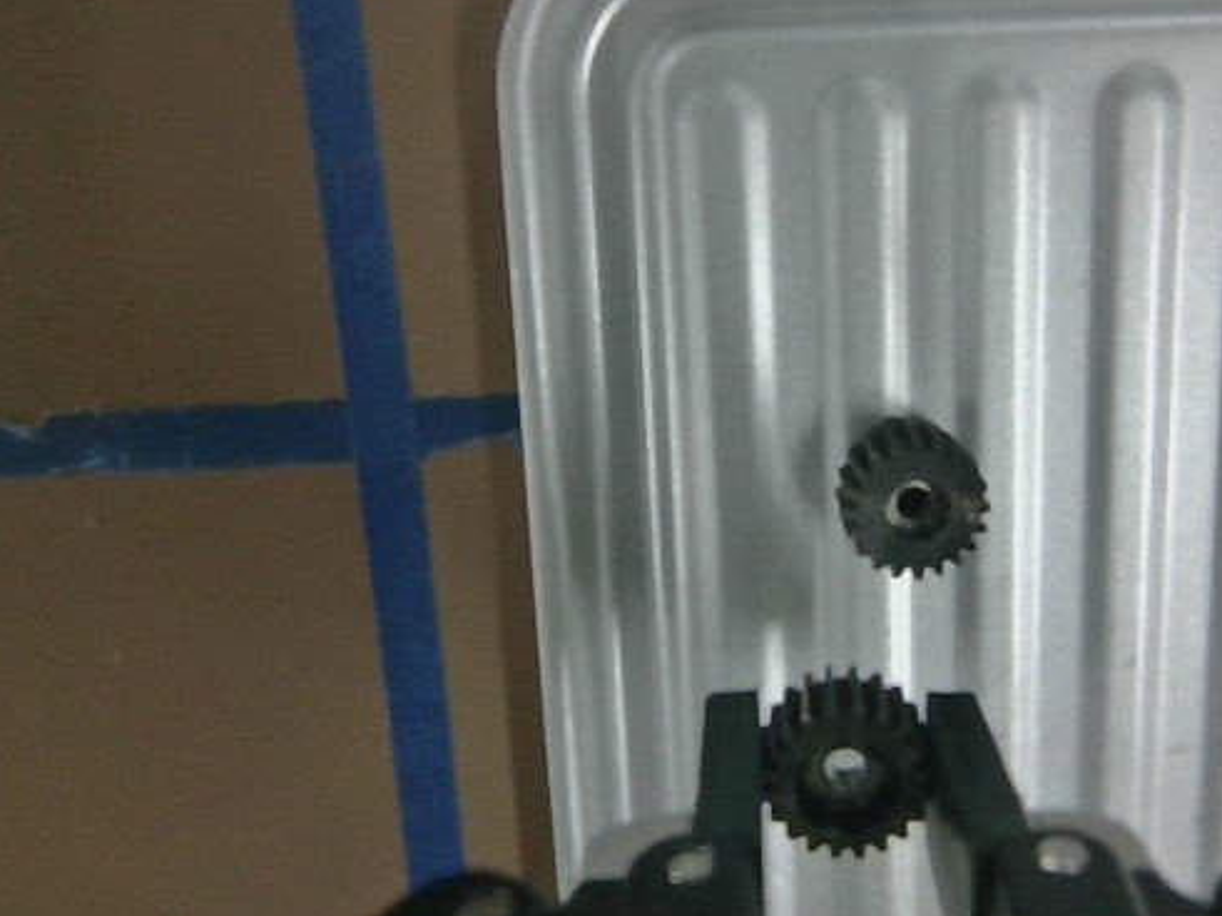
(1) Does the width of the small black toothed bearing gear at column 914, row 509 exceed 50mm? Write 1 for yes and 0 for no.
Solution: 0
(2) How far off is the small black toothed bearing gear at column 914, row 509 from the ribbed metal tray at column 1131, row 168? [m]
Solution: 0.059m
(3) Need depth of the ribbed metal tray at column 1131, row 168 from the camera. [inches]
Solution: 6.7in
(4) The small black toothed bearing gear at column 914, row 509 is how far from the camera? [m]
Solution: 0.172m
